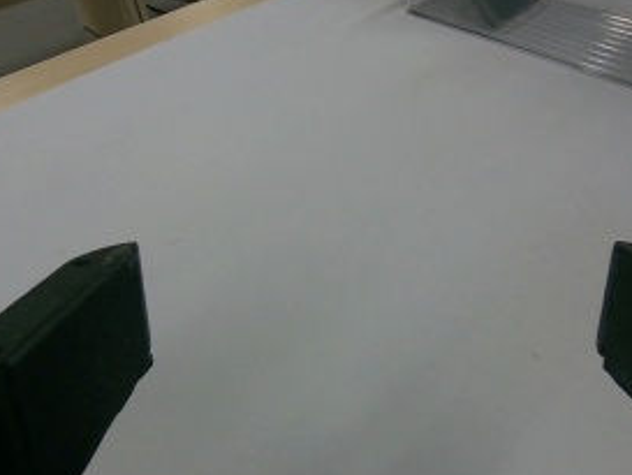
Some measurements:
Question: Is the point at [211, 35] in front of the point at [325, 123], as seen from the camera?
[a] Yes
[b] No
Answer: [b] No

Question: In terms of distance to the camera, which is greater: the point at [505, 209] or the point at [200, 54]?
[a] the point at [200, 54]
[b] the point at [505, 209]
Answer: [a] the point at [200, 54]

Question: Need depth of the point at [170, 351] from the camera.
[a] 209 mm
[b] 299 mm
Answer: [a] 209 mm

